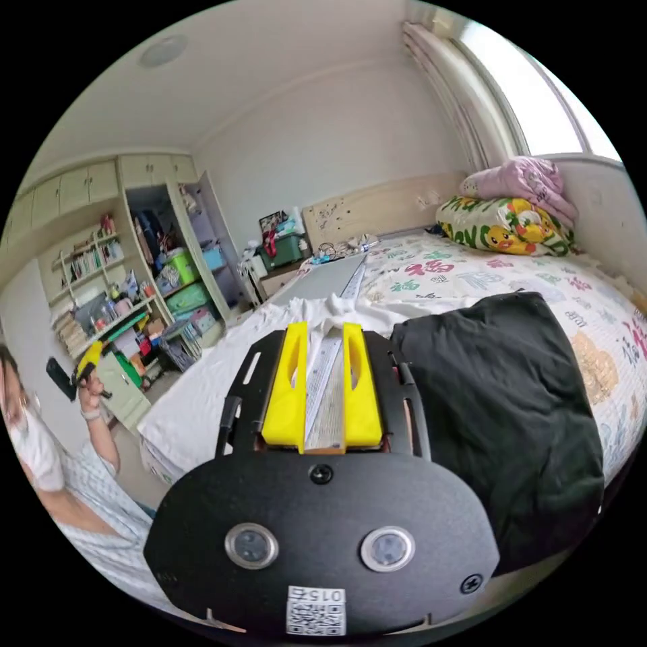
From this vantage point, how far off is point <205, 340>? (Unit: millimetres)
Roughly 2458mm
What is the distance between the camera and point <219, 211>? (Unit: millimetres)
Roughly 2542mm
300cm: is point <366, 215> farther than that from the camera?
Nope
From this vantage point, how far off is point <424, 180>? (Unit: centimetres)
Roughly 174.0cm
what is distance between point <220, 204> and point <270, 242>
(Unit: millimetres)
Roughly 1406mm
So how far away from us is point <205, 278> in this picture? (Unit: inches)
Roughly 97.5in
